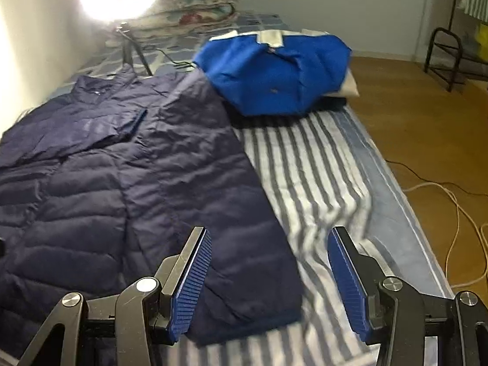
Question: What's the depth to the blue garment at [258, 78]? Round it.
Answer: 0.46 m.

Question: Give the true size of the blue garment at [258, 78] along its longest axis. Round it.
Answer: 0.26 m.

